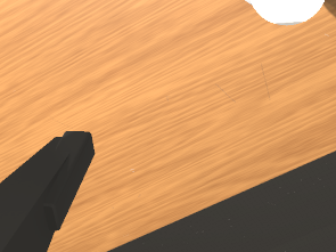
The point at (83, 194) is how far from the camera? A rough figure will do.
Answer:
approximately 437 mm
I want to know how far the point at (183, 198) is from the camera. A rough figure will do.
Answer:
approximately 429 mm
Could you estimate how far the point at (185, 173) is from the camera? A rough figure will do.
Answer:
approximately 414 mm
Find the depth of the point at (98, 247). A rough figure will do.
Answer:
approximately 469 mm
How far would I have to move to get from the point at (185, 173) to the point at (119, 199) in a straight line? A rough figure will do.
Answer:
approximately 58 mm
I'd like the distance from the camera to the point at (119, 199). A rough figure will do.
Answer:
approximately 437 mm
